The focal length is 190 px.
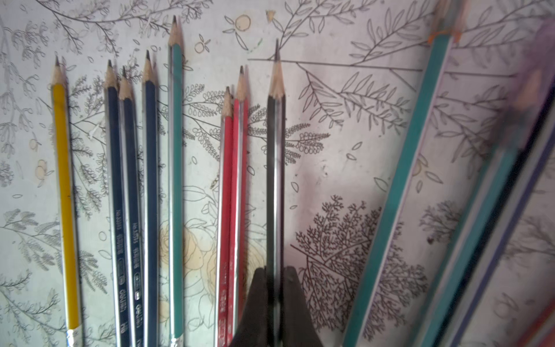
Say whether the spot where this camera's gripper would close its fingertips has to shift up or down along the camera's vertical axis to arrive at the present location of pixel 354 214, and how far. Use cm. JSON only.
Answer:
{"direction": "up", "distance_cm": 3.1}

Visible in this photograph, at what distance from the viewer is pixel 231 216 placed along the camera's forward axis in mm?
102

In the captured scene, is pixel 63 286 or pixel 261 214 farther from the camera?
pixel 63 286

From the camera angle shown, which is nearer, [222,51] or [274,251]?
[274,251]

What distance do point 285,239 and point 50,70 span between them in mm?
195

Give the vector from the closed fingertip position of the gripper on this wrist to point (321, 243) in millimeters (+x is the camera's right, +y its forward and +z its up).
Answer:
(23, 1, 17)

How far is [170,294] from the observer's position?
11.0cm

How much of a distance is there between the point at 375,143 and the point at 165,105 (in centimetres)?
11.7

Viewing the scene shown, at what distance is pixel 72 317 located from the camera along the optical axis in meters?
0.128

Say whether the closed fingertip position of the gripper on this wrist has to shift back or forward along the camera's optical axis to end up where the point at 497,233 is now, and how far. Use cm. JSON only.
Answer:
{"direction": "back", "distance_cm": 1.9}

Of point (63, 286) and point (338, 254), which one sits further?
point (63, 286)

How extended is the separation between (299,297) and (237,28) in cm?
12.4

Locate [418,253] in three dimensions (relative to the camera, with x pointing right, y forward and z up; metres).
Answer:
(0.065, 0.087, -0.035)

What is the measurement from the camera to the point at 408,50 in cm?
8.7

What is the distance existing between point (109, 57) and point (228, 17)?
0.084m

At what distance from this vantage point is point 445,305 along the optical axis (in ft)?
0.265

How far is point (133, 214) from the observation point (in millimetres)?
117

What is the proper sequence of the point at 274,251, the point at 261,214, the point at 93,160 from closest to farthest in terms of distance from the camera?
1. the point at 274,251
2. the point at 261,214
3. the point at 93,160

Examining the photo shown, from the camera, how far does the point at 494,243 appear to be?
0.251 ft

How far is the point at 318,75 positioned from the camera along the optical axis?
0.316 feet

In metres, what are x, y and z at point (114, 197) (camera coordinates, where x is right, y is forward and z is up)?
(-0.097, 0.119, -0.015)

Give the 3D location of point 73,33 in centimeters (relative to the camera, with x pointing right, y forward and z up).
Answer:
(-13.6, 13.2, 8.7)

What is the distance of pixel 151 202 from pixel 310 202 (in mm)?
91

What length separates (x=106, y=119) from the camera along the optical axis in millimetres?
118

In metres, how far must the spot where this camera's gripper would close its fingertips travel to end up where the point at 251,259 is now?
0.017

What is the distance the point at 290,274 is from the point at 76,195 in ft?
0.503

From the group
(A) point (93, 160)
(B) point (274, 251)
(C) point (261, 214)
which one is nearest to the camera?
(B) point (274, 251)
